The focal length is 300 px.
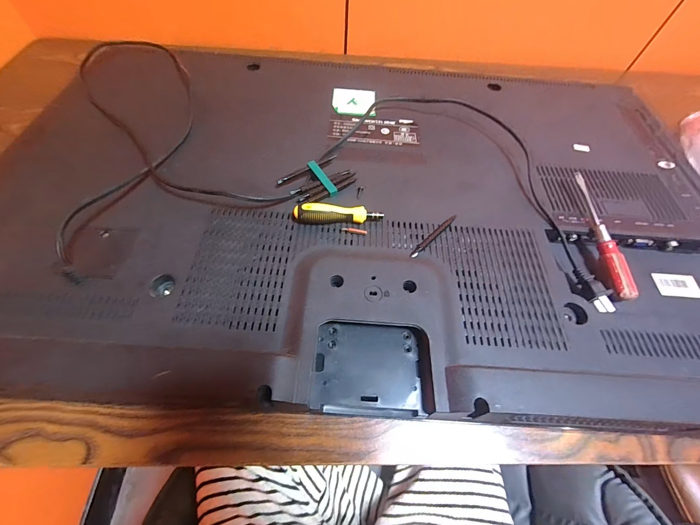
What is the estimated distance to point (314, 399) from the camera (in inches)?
9.71

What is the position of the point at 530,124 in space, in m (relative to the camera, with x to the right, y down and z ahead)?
(0.276, -0.211, 0.456)

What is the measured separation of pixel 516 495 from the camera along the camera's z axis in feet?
1.58

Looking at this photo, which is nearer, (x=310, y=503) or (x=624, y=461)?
(x=624, y=461)

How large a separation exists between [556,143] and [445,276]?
0.30 metres

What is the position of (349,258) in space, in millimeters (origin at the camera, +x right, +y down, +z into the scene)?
(-1, -4, 298)

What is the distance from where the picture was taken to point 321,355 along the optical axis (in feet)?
0.87

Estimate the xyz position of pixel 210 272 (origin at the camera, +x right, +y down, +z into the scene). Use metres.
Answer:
(-0.136, 0.009, 0.292)

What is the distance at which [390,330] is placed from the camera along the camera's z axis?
28.0 centimetres

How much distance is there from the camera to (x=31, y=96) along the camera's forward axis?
562mm

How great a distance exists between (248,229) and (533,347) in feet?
0.99

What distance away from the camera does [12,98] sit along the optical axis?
53.8 cm

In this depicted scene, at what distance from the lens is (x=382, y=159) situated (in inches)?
15.23

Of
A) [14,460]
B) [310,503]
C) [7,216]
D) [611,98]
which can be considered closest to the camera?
[14,460]

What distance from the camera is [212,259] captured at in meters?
0.30

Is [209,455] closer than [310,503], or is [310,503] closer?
[209,455]

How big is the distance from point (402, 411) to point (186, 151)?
370 mm

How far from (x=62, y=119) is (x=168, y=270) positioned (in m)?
0.28

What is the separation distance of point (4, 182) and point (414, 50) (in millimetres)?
1035

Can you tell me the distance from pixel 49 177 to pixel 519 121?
61.3 centimetres

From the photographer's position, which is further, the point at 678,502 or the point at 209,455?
the point at 678,502

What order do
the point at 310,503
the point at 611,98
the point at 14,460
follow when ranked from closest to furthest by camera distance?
the point at 14,460 → the point at 310,503 → the point at 611,98

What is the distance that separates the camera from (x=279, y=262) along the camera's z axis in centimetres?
30.1
